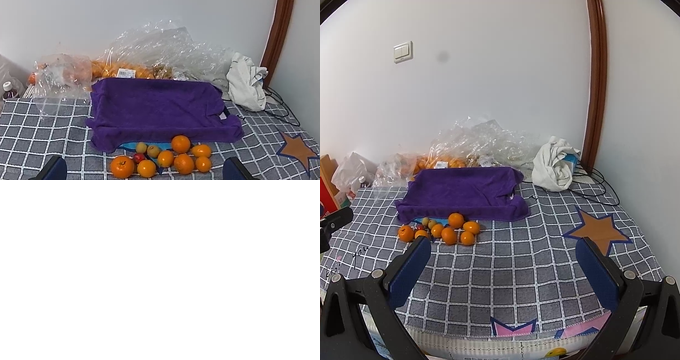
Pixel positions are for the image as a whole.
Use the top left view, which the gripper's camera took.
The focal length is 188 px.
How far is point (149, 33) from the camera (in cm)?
60.4
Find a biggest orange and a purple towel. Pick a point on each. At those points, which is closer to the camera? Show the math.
Biggest orange: pixel (122, 166), depth: about 31.1 cm
Purple towel: pixel (160, 106), depth: about 50.0 cm
Depths: 31.1 < 50.0
Closer to the camera: biggest orange
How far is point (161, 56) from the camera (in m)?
0.629
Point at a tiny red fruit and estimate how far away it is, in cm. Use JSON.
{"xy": [138, 157], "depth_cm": 34.7}
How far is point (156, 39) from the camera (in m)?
0.614
